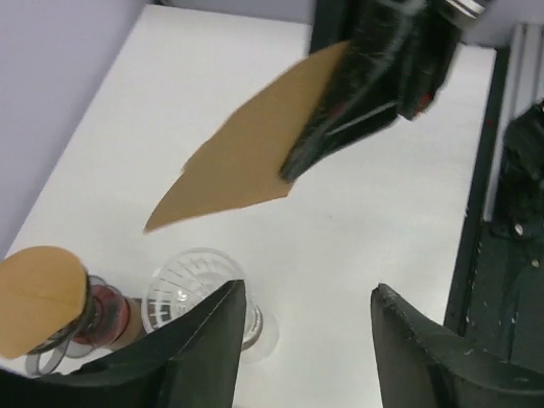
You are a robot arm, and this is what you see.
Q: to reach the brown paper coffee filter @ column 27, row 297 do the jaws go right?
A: no
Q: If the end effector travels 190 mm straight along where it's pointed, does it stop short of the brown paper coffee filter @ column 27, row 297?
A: no
